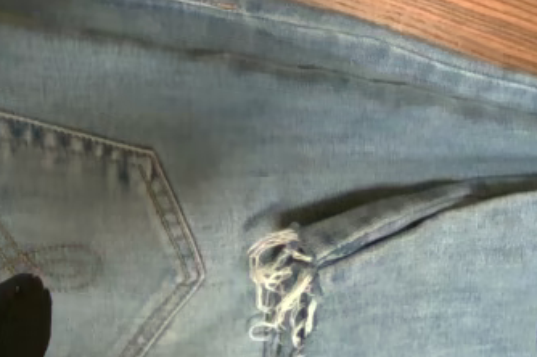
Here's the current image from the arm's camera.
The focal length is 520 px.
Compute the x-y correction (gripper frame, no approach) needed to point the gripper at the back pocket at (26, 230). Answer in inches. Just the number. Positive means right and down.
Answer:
-4.9, 3.0
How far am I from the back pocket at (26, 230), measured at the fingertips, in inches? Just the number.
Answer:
7.4
